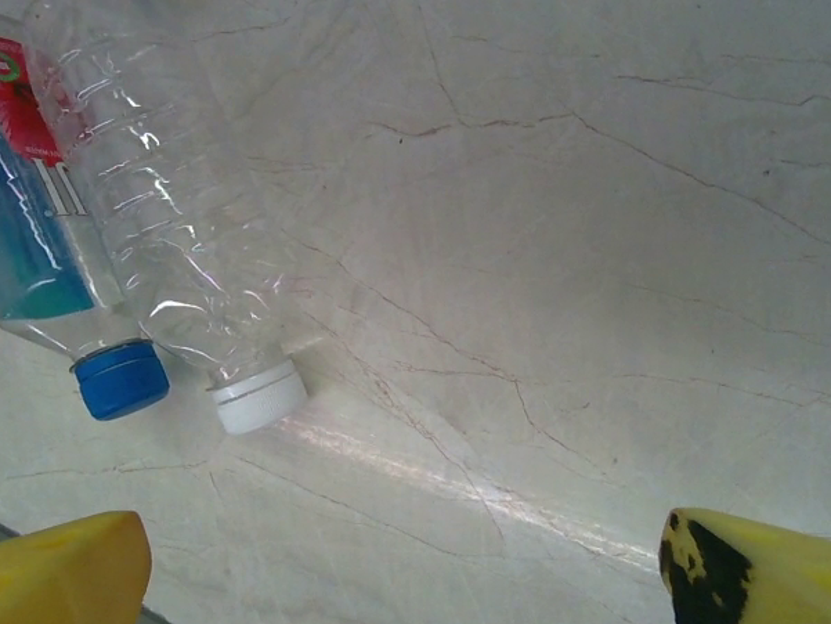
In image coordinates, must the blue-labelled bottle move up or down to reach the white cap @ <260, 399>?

down

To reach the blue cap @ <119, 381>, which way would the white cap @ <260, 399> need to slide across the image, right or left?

left

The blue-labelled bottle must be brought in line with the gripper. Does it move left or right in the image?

right

